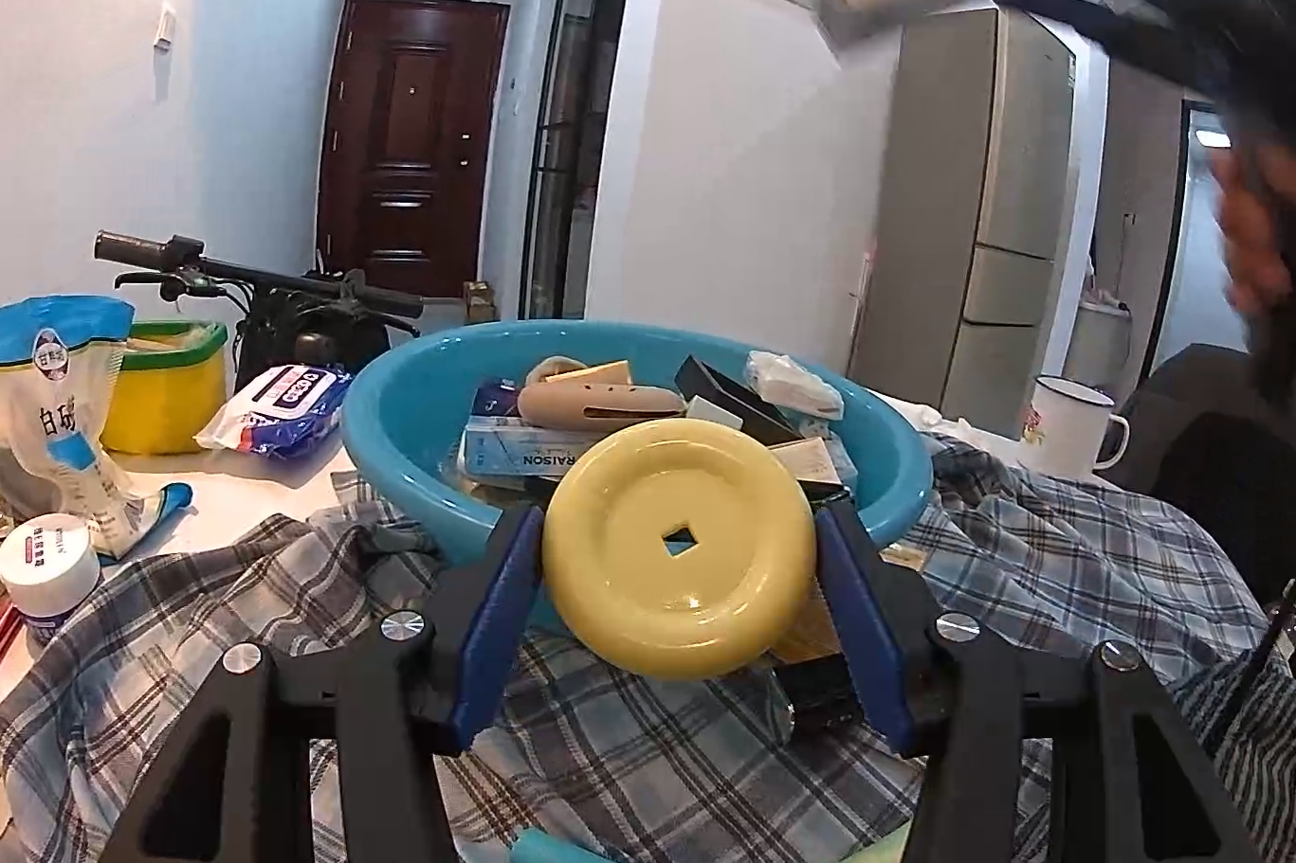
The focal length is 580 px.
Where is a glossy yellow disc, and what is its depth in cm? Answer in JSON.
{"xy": [683, 608], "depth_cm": 10.5}
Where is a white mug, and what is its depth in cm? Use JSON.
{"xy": [1067, 421], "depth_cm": 51.2}
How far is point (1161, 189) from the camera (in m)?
2.353
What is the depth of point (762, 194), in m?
1.755
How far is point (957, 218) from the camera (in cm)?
166.8
